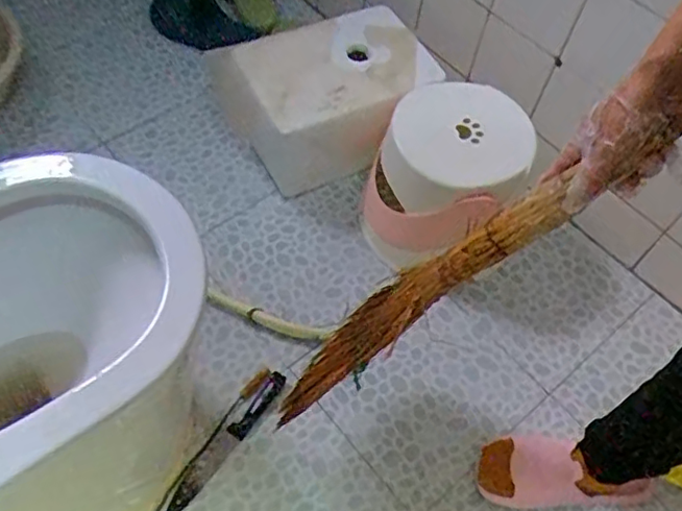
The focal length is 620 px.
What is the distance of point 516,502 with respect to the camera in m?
0.84

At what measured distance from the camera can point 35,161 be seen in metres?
0.62

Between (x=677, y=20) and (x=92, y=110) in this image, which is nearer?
(x=677, y=20)

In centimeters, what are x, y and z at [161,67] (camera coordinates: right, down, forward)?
(-32.2, -33.7, 111.3)

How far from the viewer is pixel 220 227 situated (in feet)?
3.37

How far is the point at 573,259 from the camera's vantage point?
3.518ft

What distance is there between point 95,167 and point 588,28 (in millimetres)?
715

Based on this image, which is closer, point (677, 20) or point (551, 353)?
point (677, 20)

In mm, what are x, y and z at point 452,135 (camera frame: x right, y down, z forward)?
(165, -179, 925)

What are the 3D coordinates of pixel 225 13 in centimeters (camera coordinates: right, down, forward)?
(-27.5, -57.8, 148.1)

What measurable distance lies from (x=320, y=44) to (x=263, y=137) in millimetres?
195

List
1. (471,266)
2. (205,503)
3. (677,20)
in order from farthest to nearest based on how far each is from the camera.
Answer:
(205,503), (471,266), (677,20)

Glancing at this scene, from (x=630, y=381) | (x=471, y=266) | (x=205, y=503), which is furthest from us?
(x=630, y=381)

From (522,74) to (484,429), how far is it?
0.58 m

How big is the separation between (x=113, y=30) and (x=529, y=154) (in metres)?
0.68

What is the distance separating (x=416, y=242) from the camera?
1.06 meters

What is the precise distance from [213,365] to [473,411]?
1.288 ft

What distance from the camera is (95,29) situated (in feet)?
3.39

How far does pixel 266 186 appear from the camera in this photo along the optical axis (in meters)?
1.09

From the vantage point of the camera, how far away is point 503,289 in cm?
102.7

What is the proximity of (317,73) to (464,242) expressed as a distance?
0.45m

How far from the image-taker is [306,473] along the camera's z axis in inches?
33.63

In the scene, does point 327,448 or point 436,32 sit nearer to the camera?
point 327,448
